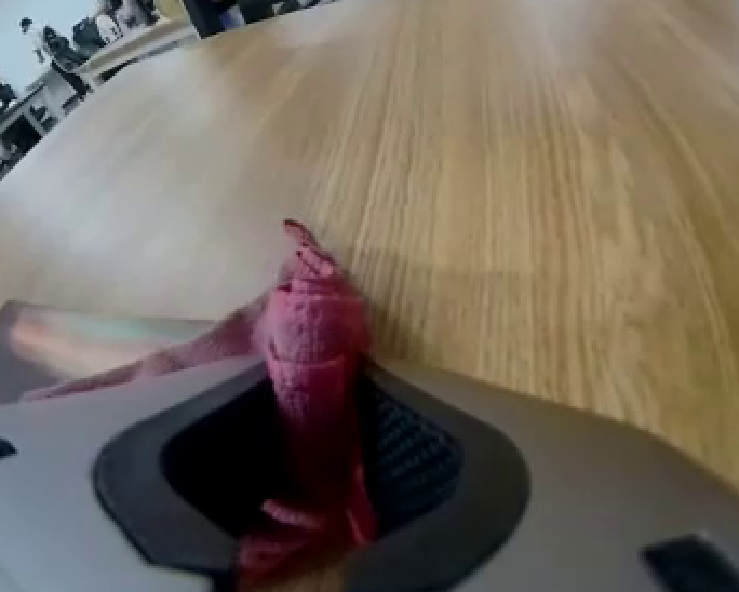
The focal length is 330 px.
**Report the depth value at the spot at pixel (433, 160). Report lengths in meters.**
approximately 0.161 m

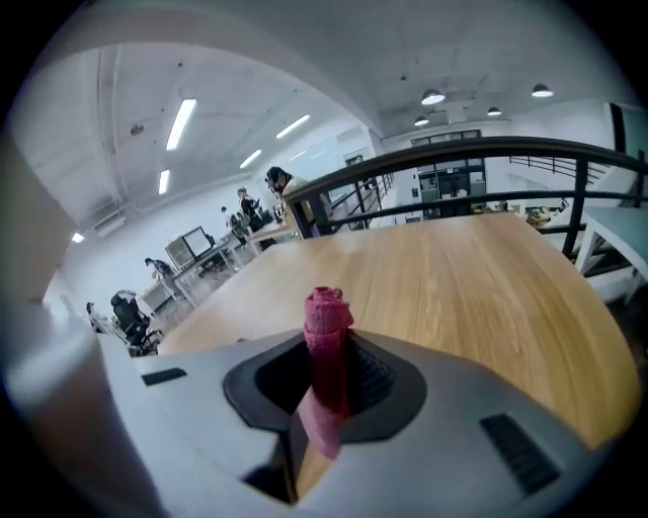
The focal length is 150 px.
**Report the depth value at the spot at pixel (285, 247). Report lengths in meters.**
approximately 0.815 m

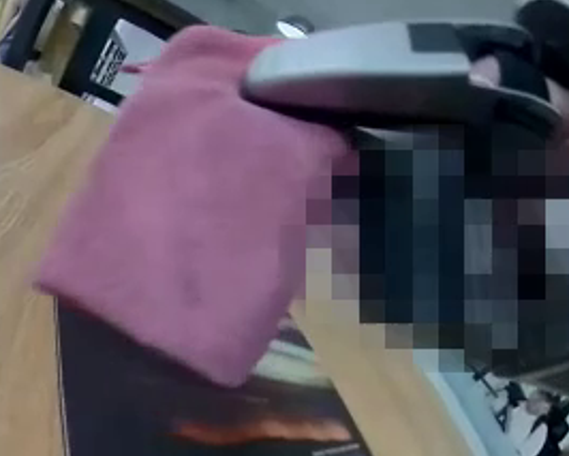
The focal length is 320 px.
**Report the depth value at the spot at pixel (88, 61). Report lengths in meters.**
approximately 0.651 m

